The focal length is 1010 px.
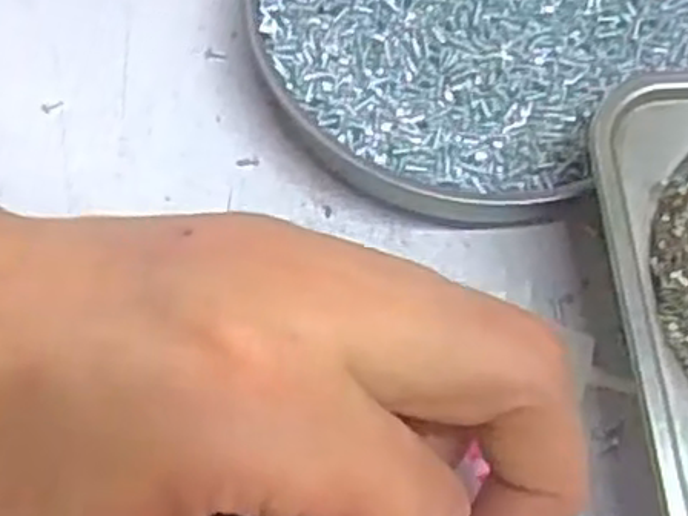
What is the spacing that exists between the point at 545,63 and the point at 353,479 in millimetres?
168

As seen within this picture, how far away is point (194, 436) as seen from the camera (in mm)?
152

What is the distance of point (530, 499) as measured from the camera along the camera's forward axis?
187 mm

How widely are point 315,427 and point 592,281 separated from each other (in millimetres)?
151

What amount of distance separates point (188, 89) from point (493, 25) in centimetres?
9.4

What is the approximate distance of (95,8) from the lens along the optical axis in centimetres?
31.8

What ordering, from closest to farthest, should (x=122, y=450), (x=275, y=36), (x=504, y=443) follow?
1. (x=122, y=450)
2. (x=504, y=443)
3. (x=275, y=36)

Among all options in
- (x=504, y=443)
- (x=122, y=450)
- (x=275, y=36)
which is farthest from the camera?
(x=275, y=36)

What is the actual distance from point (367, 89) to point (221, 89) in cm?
4.9

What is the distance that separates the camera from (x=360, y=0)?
11.75 inches

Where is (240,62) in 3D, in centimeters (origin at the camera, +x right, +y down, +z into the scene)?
(-3.2, -6.1, 31.3)

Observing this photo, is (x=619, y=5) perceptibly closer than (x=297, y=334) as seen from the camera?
No

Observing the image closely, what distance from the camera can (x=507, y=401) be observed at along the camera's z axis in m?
0.175

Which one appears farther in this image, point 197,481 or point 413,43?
point 413,43

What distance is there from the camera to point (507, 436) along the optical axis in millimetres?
181

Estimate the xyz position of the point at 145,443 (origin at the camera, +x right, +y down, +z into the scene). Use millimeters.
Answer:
(-30, 28, 152)

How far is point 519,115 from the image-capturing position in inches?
11.26

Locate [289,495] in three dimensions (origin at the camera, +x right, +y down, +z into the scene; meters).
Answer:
(-0.008, 0.036, 0.157)

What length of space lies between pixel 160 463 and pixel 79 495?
0.015 meters

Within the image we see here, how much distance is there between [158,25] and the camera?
316mm

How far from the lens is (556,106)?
11.25 inches

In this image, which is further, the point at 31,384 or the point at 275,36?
the point at 275,36

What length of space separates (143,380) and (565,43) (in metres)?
0.189
